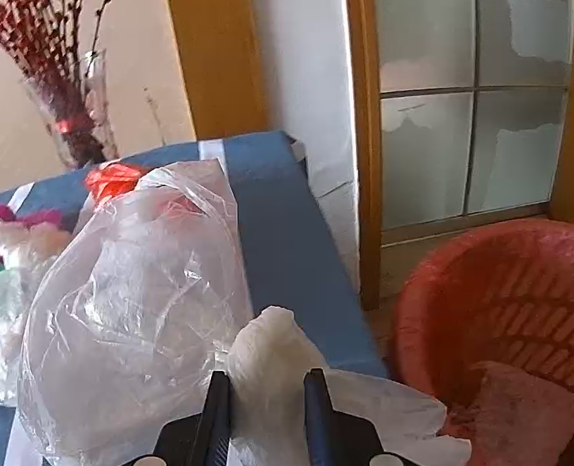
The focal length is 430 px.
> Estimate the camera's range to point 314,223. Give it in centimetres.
35.2 centimetres.
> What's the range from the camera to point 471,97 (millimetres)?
It's roughly 1301 millimetres from the lens.
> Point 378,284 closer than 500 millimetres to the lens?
no
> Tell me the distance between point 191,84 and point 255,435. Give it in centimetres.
About 84.0 centimetres, straight-line.
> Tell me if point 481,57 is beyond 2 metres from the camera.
no
